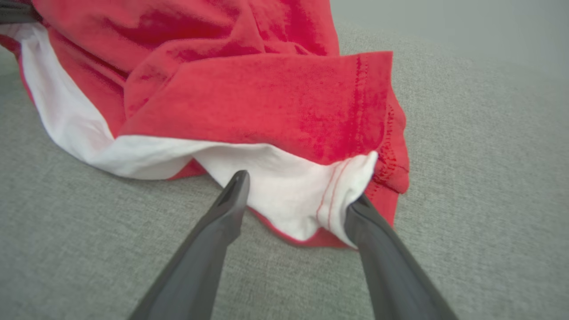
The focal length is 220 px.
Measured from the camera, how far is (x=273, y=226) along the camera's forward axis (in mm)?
105

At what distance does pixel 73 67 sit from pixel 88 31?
35mm

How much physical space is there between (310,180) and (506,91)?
0.773ft

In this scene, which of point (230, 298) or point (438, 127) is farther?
point (438, 127)

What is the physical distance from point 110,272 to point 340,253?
0.103 meters

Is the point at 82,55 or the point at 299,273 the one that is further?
the point at 82,55

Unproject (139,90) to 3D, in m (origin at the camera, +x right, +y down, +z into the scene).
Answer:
(-0.077, -0.037, 0.115)

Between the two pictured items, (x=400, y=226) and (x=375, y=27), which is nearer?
(x=400, y=226)

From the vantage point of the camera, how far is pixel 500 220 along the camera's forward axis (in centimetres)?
11.8

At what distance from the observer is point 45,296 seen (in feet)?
0.283

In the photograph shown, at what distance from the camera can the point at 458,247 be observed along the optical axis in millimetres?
107

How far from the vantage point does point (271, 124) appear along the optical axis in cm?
10.4

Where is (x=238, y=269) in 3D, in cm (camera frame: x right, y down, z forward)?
(-2.1, 4.8, 9.6)

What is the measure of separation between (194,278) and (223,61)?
0.091 meters

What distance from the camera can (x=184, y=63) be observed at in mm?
102

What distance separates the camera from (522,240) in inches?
4.41

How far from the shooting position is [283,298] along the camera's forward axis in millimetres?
92

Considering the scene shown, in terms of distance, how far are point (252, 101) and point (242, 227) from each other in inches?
2.40

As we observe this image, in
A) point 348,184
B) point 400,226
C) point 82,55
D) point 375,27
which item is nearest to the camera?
point 348,184

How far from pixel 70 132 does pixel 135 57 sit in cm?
5.8

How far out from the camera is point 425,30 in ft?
1.067

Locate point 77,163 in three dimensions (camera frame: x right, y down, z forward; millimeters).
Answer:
(-117, 2, 119)

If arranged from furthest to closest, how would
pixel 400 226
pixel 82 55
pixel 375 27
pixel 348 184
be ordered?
pixel 375 27, pixel 82 55, pixel 400 226, pixel 348 184
